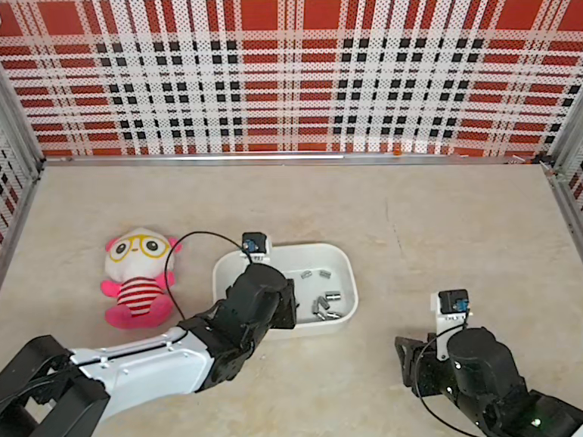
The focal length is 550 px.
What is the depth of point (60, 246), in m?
1.093
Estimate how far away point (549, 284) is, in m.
1.045
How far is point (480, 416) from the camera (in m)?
0.650
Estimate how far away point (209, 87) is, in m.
1.152
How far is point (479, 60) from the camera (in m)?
1.100
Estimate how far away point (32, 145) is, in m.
1.242
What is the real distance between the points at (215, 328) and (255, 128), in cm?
64.1
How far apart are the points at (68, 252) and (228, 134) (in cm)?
43.4
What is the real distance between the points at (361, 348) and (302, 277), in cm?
17.1
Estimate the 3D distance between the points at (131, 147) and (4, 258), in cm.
36.2
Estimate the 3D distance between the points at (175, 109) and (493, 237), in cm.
71.3
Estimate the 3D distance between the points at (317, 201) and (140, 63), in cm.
45.5
